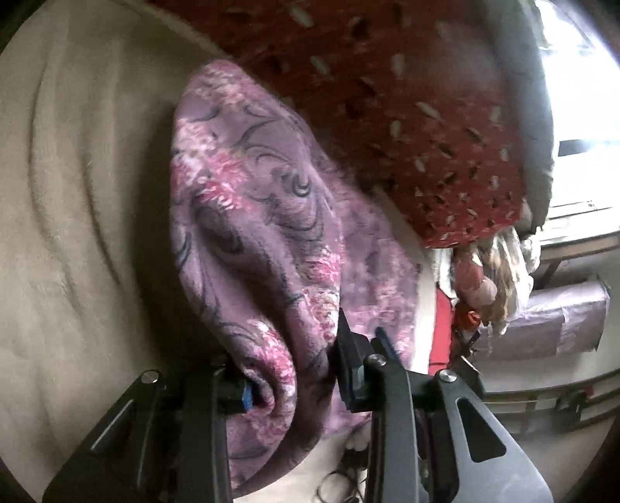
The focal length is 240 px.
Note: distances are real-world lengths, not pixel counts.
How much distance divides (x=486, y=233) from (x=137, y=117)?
63.6 centimetres

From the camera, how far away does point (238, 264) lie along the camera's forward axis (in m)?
0.090

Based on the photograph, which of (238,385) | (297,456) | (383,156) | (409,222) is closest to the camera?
(238,385)

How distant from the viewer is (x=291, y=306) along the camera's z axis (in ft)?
0.304

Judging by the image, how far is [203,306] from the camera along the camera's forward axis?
80 mm

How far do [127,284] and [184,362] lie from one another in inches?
1.95

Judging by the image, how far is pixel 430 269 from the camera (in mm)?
500

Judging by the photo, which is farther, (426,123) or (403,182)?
(403,182)

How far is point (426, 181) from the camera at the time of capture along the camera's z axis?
349 millimetres

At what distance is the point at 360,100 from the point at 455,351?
1001 mm

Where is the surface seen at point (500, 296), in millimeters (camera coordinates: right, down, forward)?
(795, 175, 719)

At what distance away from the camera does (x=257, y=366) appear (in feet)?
0.264

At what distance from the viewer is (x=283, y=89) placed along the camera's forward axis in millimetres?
243

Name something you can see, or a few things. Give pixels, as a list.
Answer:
- cloth (264,232)

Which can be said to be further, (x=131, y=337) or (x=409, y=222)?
(x=409, y=222)

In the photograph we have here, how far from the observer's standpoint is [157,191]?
4.29 inches

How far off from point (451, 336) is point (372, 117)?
91.4cm

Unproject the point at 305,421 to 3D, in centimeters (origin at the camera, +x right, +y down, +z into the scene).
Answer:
(0.1, 8.4, 9.8)
